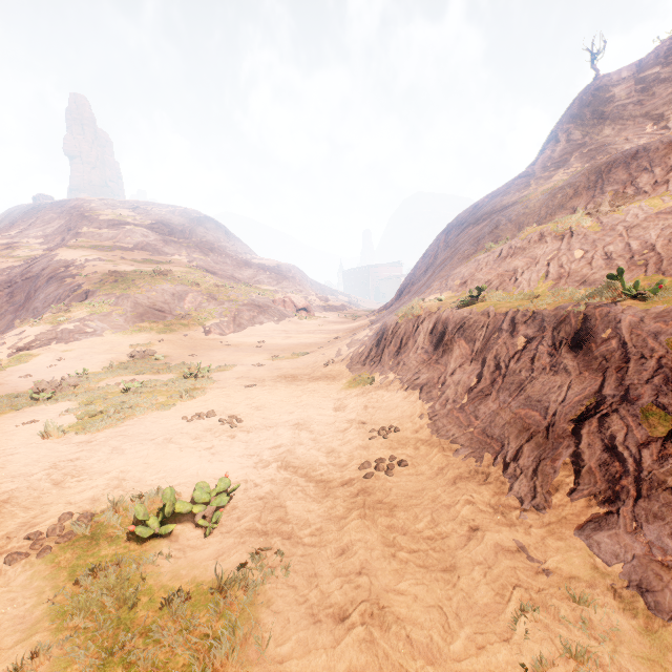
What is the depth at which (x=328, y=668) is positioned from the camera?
2623 millimetres

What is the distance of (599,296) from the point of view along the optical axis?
623cm

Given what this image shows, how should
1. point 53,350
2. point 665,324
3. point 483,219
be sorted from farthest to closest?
point 483,219
point 53,350
point 665,324

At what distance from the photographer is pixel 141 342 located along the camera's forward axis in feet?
69.9

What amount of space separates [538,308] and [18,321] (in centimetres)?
3066

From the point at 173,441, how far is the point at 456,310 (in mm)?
7824

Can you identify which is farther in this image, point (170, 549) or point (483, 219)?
point (483, 219)

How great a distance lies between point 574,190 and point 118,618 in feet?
60.2

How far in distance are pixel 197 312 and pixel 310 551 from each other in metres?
28.6

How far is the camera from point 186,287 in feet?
109

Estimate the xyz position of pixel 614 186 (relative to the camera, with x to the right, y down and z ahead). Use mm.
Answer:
(9989, -5361, 12039)

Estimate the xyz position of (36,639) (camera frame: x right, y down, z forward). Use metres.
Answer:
(-2.64, 2.68, 2.96)

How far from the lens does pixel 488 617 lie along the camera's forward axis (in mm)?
2900

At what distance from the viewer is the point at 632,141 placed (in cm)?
2184

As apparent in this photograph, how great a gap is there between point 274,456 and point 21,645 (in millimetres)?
3703

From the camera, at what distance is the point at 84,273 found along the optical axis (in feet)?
110

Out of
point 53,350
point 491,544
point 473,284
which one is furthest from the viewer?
point 53,350

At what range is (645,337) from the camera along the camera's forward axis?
468 centimetres

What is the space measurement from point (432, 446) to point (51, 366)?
19.7 metres

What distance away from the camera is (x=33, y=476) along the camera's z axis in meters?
5.98

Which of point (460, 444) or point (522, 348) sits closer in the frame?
point (460, 444)

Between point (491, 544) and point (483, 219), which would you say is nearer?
point (491, 544)

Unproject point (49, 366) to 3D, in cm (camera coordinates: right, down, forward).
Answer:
(-1461, 158, 1716)
